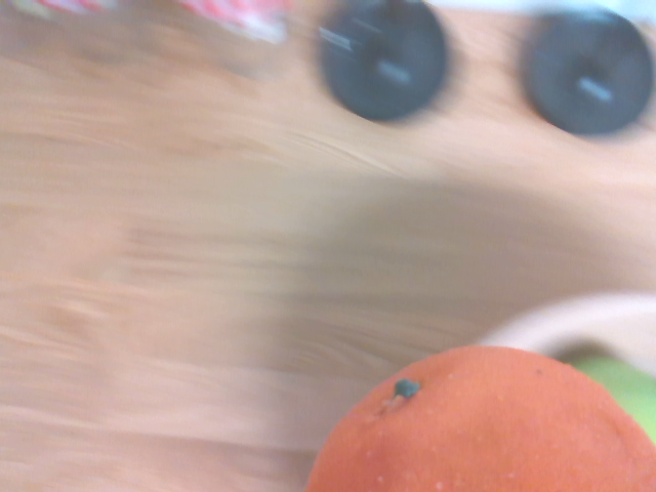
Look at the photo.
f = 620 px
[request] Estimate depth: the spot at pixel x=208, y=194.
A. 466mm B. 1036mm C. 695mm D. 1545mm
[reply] A.
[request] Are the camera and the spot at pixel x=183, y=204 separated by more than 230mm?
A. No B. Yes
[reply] B.
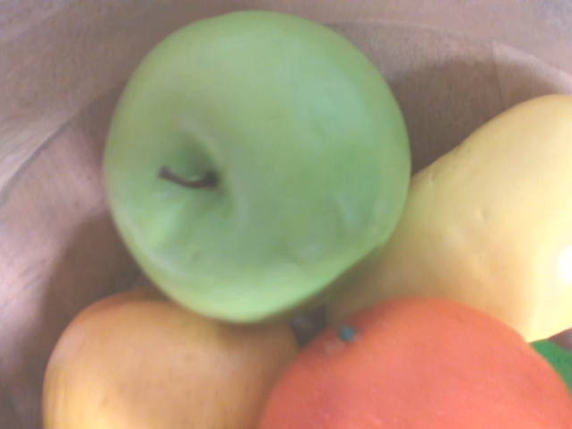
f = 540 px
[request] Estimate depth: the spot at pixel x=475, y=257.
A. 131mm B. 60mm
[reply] A.
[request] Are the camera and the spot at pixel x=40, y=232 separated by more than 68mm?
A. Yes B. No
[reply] A.
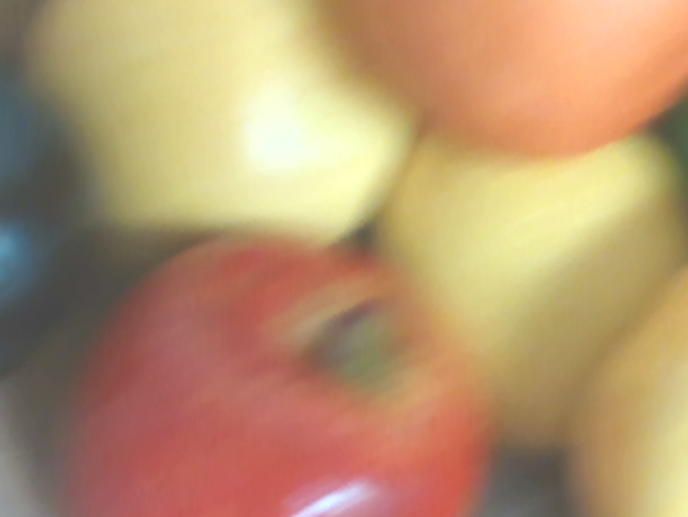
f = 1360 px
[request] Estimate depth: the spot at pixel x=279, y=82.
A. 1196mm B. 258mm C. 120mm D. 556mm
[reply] B.
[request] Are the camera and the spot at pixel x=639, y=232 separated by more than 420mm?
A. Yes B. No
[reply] B.
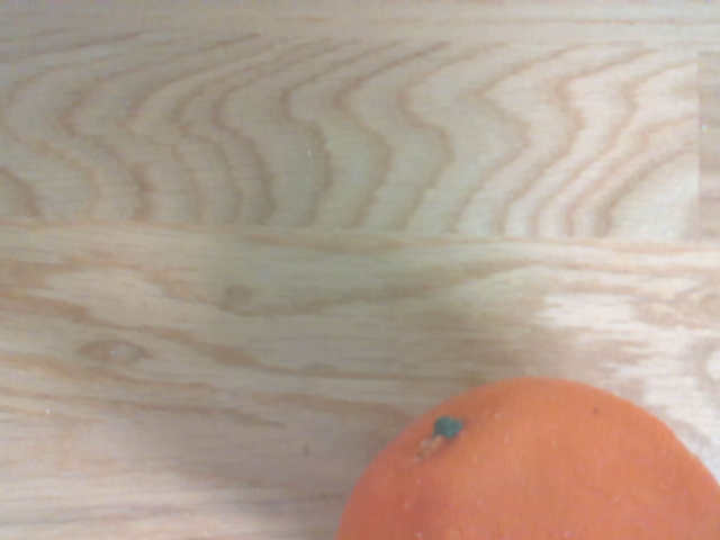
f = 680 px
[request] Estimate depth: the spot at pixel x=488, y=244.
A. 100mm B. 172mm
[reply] B.
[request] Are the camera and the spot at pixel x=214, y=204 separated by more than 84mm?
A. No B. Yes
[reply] B.
